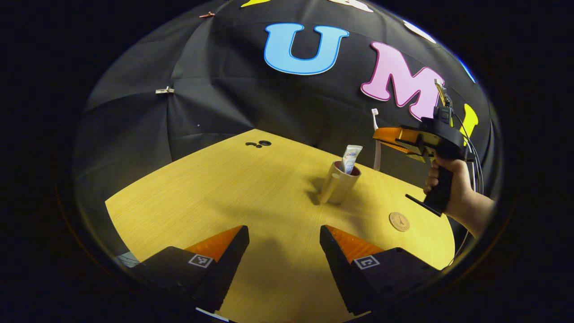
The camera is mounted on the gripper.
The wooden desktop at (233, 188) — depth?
I'd say 31.2 centimeters.
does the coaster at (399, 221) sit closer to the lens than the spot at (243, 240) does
no
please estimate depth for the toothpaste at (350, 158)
Somewhere near 29.1 centimeters.
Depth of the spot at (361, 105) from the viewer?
It's about 42.8 centimeters away.
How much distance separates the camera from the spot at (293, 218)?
Roughly 27.6 centimeters from the viewpoint.
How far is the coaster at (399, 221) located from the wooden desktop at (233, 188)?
approx 48.5 centimeters
